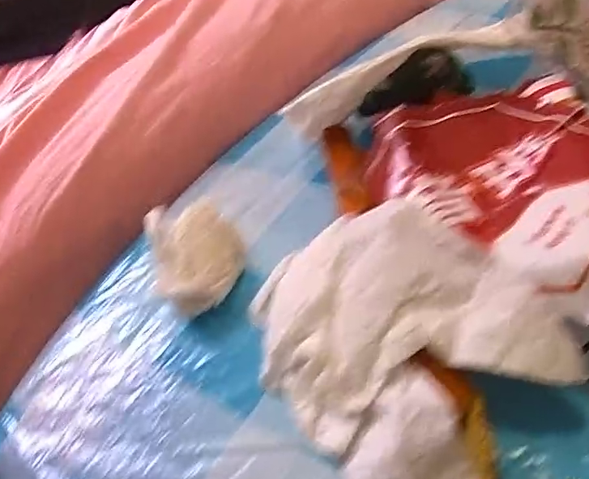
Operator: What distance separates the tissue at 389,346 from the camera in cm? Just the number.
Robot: 12.8
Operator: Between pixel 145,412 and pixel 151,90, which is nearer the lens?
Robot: pixel 145,412
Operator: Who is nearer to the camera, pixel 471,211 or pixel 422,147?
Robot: pixel 471,211
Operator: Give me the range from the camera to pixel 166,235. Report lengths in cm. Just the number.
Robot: 22.7
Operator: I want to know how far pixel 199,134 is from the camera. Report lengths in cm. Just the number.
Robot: 29.5
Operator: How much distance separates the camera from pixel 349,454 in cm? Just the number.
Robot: 12.8
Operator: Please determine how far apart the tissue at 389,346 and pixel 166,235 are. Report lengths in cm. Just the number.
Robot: 13.4
